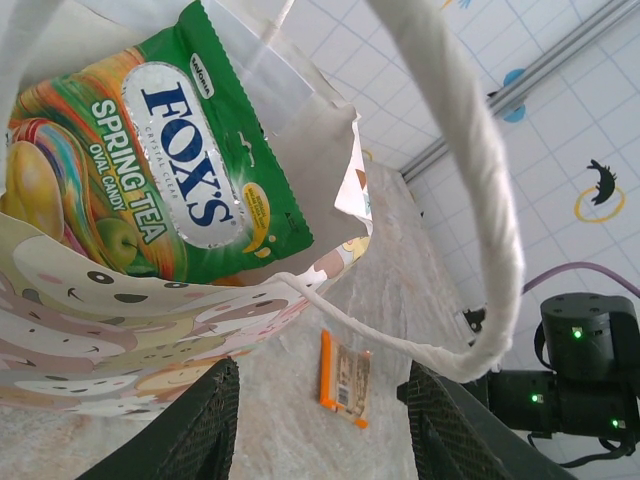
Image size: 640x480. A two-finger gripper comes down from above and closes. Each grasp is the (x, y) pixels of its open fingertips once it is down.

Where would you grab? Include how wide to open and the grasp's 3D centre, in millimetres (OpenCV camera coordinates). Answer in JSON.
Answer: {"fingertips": [[312, 377], [368, 397]], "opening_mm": 89, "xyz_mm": [27, 174, 466]}

